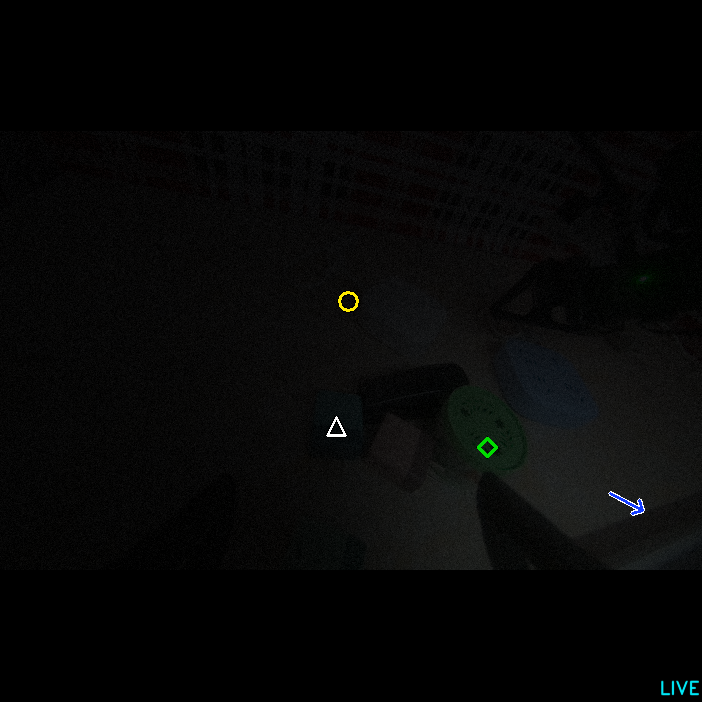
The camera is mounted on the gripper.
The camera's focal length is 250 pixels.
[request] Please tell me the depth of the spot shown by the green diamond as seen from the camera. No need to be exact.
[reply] 185 mm.
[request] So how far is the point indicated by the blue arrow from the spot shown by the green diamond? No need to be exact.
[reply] 206 mm.
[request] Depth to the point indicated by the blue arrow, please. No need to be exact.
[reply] 241 mm.
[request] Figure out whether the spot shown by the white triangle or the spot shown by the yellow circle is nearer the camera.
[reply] The spot shown by the white triangle.
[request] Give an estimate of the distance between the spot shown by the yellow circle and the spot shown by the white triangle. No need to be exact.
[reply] 183 mm.
